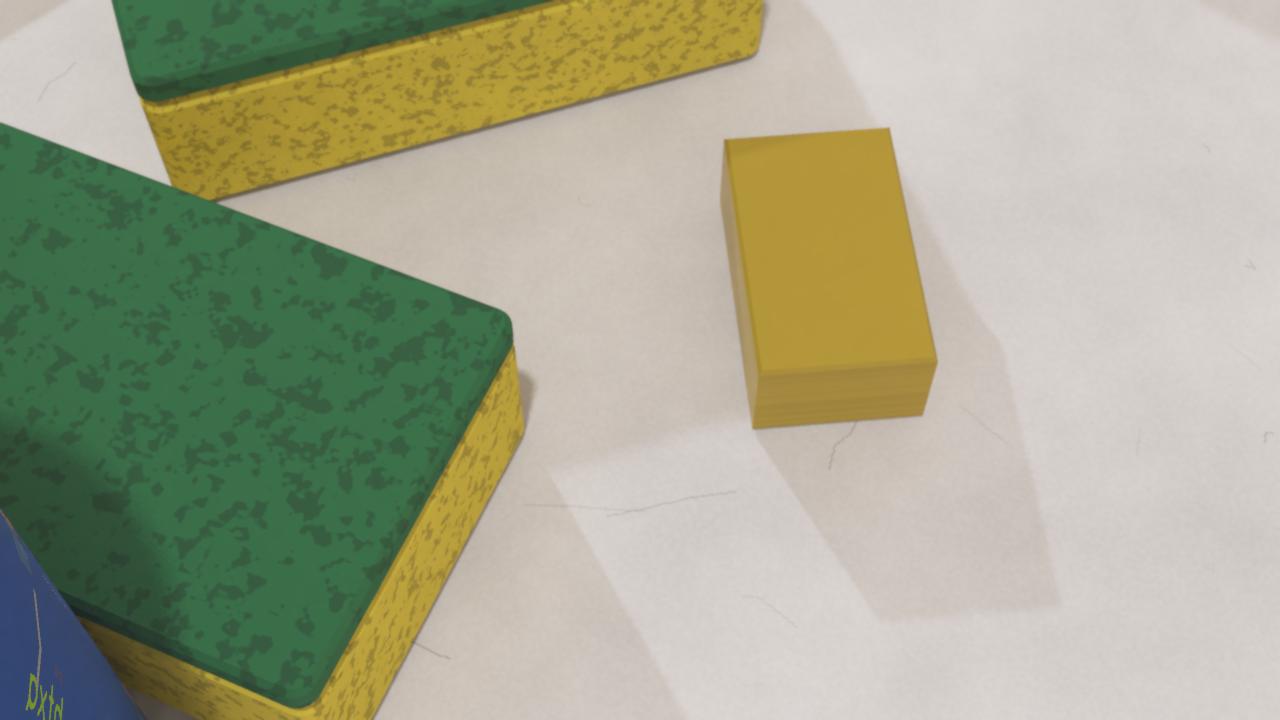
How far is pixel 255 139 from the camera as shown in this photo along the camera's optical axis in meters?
0.314

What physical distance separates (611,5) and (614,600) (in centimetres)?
10.6

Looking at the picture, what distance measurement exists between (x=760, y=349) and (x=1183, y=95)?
0.360 ft

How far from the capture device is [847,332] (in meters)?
0.290

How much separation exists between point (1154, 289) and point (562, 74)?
113 millimetres

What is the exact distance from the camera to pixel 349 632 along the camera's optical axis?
0.248 metres

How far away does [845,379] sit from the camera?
290mm

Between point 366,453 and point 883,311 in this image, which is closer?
point 366,453

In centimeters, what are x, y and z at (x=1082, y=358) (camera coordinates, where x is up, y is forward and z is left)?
(0.0, 30.9, -7.7)

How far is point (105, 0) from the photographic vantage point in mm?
351

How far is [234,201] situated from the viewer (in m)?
0.326

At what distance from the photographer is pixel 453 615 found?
28.5 centimetres

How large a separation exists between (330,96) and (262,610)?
10.3 cm

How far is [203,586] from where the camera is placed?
0.249m

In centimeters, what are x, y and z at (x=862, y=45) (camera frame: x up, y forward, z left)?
(6.1, 34.5, -4.3)

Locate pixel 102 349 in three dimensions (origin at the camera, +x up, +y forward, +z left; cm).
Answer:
(0.2, 26.8, 8.1)

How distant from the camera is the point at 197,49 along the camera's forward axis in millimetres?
298

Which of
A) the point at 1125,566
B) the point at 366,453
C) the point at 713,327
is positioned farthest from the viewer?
the point at 713,327

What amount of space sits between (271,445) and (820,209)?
0.102m

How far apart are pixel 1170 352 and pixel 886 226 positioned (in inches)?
2.20

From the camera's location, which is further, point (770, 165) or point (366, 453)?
point (770, 165)

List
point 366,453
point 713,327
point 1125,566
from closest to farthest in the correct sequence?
point 366,453, point 1125,566, point 713,327

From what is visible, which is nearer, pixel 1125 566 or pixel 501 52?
pixel 1125 566
